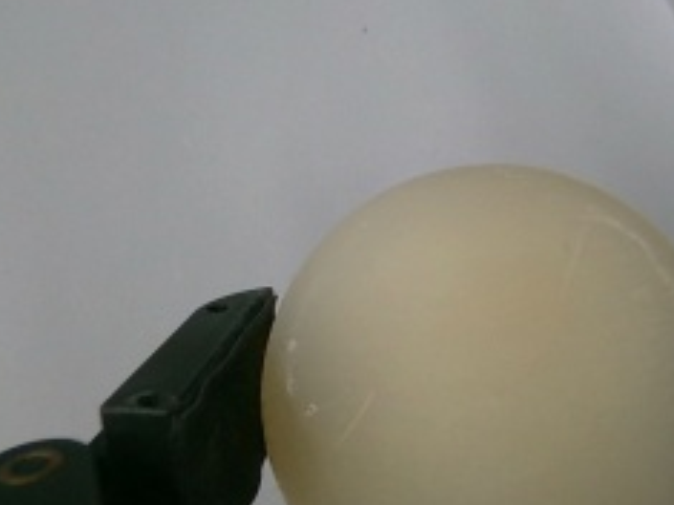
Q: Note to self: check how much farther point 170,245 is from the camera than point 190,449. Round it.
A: My estimate is 10 centimeters.
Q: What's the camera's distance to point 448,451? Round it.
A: I'd say 7 centimeters.
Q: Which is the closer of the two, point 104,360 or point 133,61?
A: Point 104,360, it seems.
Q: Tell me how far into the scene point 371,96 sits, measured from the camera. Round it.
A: I'd estimate 17 centimeters.
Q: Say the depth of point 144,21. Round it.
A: 19 centimeters.
